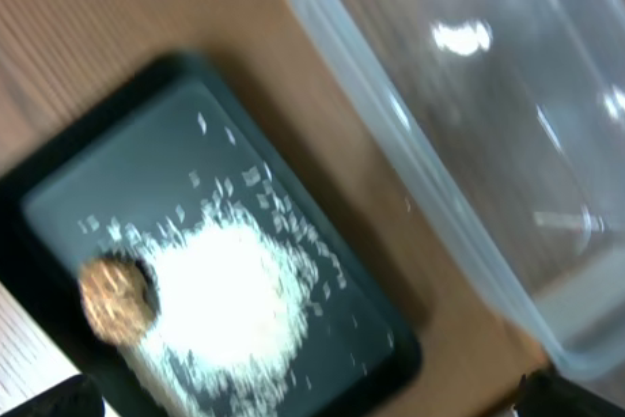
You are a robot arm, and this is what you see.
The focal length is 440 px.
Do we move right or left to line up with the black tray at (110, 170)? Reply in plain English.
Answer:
Left.
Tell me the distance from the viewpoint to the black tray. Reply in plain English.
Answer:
Close to 0.310 meters.
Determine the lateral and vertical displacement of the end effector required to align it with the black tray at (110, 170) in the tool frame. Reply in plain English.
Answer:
Go 0.142 meters left and 0.021 meters down.
